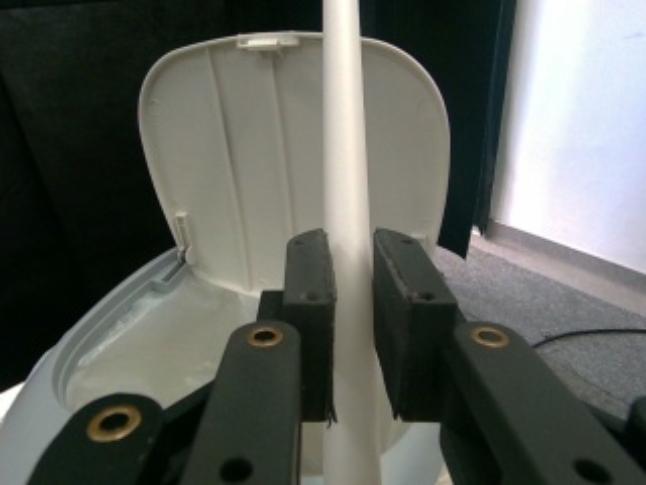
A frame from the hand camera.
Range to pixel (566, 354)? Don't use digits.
fifty-two inches

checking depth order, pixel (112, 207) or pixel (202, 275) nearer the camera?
pixel (202, 275)

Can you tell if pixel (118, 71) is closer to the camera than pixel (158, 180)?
no

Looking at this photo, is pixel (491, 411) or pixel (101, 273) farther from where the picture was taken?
pixel (101, 273)

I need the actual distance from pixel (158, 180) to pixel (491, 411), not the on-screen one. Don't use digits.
ten inches

